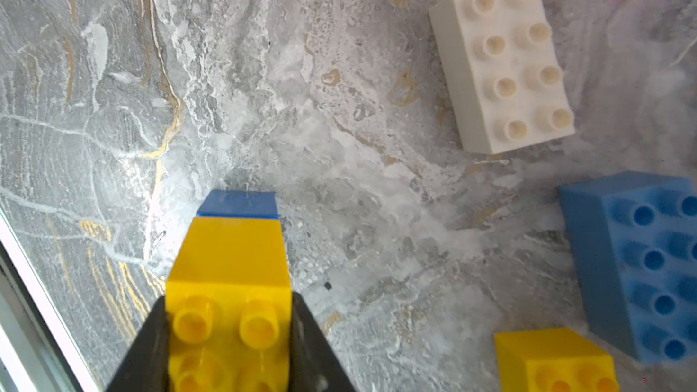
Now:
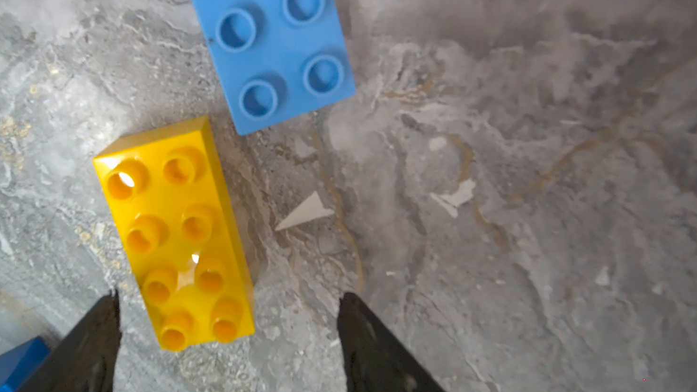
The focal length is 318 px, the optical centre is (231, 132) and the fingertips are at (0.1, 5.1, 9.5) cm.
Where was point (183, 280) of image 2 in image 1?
out of view
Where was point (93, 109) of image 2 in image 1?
[478, 308]
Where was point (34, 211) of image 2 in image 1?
[409, 376]
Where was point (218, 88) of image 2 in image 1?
[577, 310]
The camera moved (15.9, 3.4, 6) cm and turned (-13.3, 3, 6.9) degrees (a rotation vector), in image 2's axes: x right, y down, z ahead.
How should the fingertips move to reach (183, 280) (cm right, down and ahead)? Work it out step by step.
Same point in image 1: out of view, so can't triangulate
Depth by eye ≈ 9.8 cm
Right of the camera ≈ -1.5 cm
Down from the camera ≈ 4.3 cm
From the fingertips = (right, down, depth) − fingertips = (-1.5, 4.3, 9.8) − (0.1, 5.1, 9.5) = (-1.6, -0.8, 0.3) cm
Between the fingers? maybe
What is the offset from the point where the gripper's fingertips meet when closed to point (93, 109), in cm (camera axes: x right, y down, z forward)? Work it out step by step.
Same point in image 1: (478, 308)
Lens distortion: small
With the camera's turn undone = (478, 308) rotated by (13.3, -3, -6.9) degrees = (447, 191)
Shift in x = 447 − 93 = 354 px
Pixels from centre = 447 − 231 = 216 px
Depth = (focal length × move right − pixels from centre × move ahead) ÷ shift = (318 × 15.9 − 216 × 6) ÷ 354 = (5056.2 − 1296) ÷ 354 = 3760.2 ÷ 354 = 10.6 cm
Right of the camera = (x − centre x) × depth ÷ focal length = (93 − 231) × 10.6 ÷ 318 = -4.6 cm
Down from the camera = (y − centre y) × depth ÷ focal length = (109 − 132) × 10.6 ÷ 318 = -0.8 cm
From the fingertips = (right, down, depth) − fingertips = (-4.6, -0.8, 10.6) − (0.1, 5.1, 9.5) = (-4.7, -5.9, 1.1) cm
Between the fingers? no
